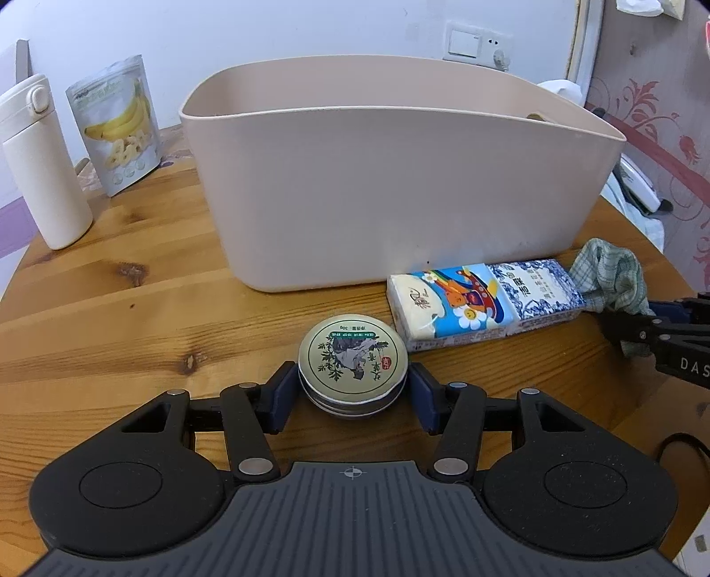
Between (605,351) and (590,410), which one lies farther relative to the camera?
(605,351)

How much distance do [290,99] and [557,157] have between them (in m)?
0.238

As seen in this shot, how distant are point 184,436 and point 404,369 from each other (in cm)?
9.4

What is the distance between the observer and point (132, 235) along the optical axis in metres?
0.253

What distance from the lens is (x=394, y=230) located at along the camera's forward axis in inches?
6.55

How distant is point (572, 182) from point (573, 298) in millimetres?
75

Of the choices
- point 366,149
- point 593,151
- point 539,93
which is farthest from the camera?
point 539,93

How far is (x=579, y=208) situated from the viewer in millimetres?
184

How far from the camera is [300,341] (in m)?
0.185

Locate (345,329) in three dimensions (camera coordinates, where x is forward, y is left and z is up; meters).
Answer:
(0.156, 0.003, -0.019)

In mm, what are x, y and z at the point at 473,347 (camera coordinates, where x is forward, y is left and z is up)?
(184, -71, -33)

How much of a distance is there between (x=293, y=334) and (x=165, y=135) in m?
0.472

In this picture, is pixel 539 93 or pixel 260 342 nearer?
pixel 260 342

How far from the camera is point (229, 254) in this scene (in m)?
0.178

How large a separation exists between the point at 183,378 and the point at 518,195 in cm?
21.2

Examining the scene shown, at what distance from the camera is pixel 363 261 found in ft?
0.594

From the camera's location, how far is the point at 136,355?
0.171 metres

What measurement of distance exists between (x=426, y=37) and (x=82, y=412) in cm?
72.7

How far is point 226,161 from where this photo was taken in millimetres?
120

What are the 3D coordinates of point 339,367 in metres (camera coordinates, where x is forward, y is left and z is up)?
(0.141, 0.006, -0.033)

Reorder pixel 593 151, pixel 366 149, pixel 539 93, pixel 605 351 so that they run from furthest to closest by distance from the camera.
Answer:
pixel 539 93
pixel 605 351
pixel 593 151
pixel 366 149

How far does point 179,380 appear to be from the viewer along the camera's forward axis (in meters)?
0.163
